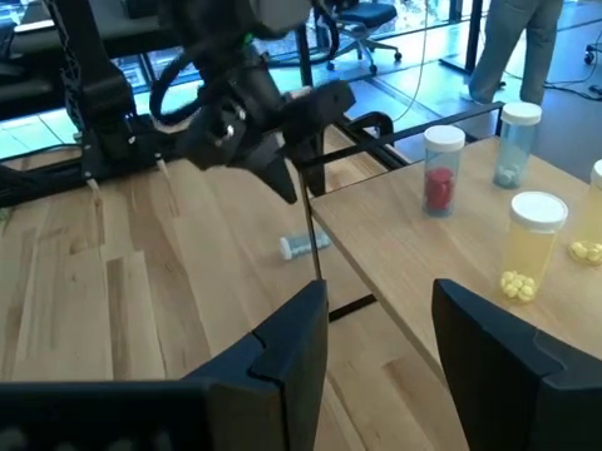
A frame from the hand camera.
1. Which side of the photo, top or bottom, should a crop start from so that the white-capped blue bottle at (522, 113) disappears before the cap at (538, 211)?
top
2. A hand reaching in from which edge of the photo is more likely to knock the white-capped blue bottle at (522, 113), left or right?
right
